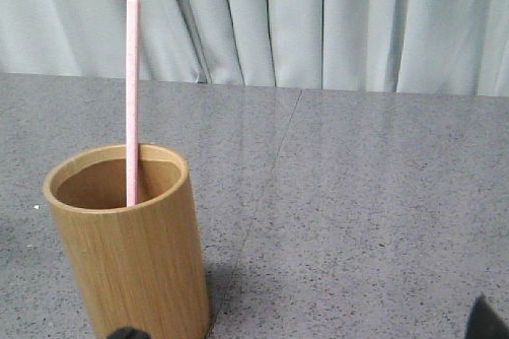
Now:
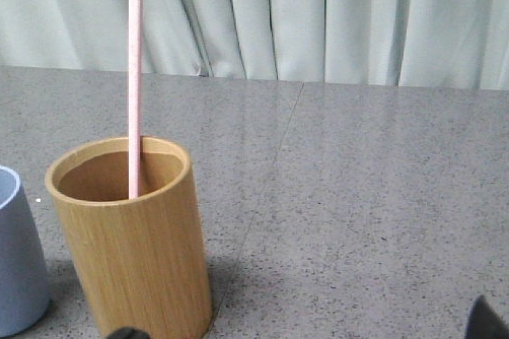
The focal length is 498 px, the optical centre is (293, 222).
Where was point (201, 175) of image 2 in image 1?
[199, 181]
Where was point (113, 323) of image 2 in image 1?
[110, 330]
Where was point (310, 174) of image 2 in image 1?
[308, 180]
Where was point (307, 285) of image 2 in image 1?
[305, 292]
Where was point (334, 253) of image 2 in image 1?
[332, 259]
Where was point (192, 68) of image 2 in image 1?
[190, 75]
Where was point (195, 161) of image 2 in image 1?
[193, 168]
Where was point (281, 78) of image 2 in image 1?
[279, 85]
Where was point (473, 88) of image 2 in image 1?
[470, 95]
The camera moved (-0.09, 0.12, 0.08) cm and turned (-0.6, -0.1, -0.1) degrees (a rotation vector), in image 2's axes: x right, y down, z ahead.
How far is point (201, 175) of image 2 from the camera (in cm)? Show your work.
Match in image 1: (199, 181)
Lens distortion: small
Without the rotation = (199, 181) rotated by (0.6, 0.1, 0.1) degrees = (200, 176)
Parallax in x = 200 - 201 = -1 px, too small to triangulate
Depth ≈ 53.7 cm
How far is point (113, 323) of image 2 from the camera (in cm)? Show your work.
Match in image 1: (110, 330)
Lens distortion: small
Without the rotation = (110, 330) rotated by (0.6, 0.1, 0.1) degrees = (111, 324)
Parallax in x = 111 - 113 = -2 px, too small to triangulate
Depth ≈ 32.0 cm
